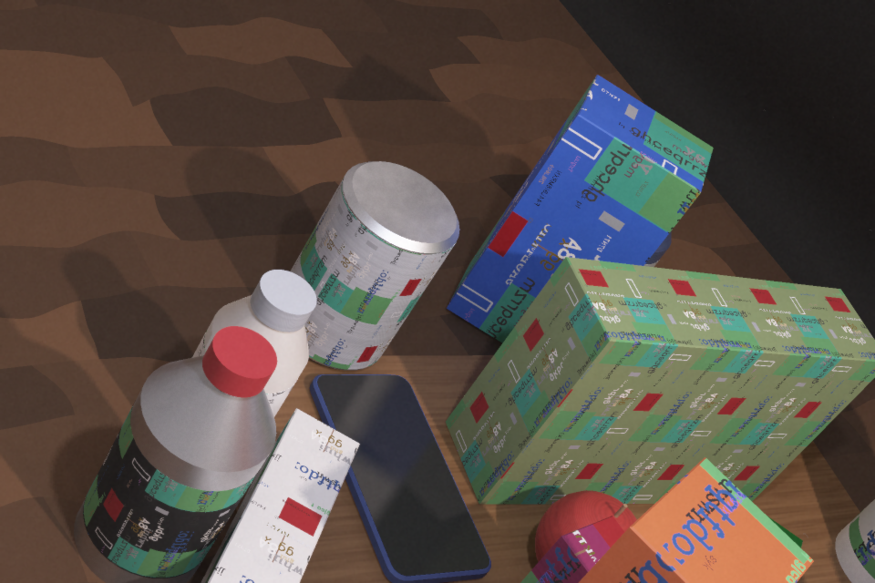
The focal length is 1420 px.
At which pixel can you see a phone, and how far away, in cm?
(401,480), 79.8 cm

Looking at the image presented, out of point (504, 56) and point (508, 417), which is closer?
point (508, 417)

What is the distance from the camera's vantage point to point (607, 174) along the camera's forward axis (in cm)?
85.4

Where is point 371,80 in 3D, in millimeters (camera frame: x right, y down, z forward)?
(-51, -164, 1103)

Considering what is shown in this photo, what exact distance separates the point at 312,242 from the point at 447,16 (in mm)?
473

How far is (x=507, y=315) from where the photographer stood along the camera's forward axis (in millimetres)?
929

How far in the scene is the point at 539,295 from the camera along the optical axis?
0.793m

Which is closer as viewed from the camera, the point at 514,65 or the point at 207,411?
the point at 207,411

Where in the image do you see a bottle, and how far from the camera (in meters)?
(180,463), 0.618 meters

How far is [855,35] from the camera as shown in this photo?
1.230 m

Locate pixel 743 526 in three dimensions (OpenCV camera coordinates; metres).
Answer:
(0.129, 0.099, 0.596)

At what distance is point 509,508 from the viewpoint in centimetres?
83.6

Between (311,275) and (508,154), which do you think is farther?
(508,154)

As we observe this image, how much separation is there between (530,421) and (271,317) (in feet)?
0.583

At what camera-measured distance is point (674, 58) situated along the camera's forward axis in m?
1.380

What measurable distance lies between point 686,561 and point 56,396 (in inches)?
13.77

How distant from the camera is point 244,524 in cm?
67.3

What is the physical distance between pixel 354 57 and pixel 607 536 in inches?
20.36

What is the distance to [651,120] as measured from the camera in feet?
2.878
